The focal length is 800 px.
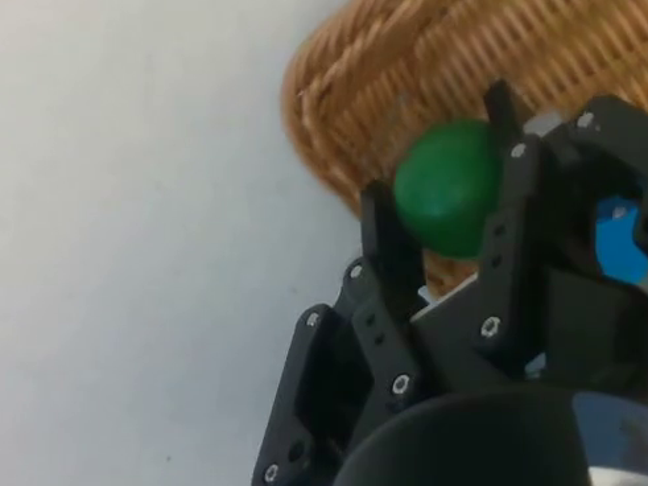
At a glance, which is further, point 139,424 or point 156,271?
point 139,424

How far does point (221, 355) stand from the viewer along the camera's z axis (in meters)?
0.443

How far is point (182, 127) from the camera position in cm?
35.6

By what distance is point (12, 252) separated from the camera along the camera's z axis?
1.351 feet

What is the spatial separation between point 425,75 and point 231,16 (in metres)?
0.080

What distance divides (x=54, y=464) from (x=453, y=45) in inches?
14.80

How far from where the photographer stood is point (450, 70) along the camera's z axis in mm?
311

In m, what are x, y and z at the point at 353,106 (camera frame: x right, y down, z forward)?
(0.011, -0.050, 0.295)

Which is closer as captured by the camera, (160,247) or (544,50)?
(544,50)

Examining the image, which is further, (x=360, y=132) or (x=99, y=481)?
(x=99, y=481)

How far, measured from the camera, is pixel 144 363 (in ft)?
1.485

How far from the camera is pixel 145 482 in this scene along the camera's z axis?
524 millimetres

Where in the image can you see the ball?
[449, 188]

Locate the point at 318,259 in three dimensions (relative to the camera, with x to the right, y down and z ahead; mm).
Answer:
(-3, 8, 394)

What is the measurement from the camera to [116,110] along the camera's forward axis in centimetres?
35.5

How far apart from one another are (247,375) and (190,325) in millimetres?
46

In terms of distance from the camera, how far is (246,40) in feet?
1.077
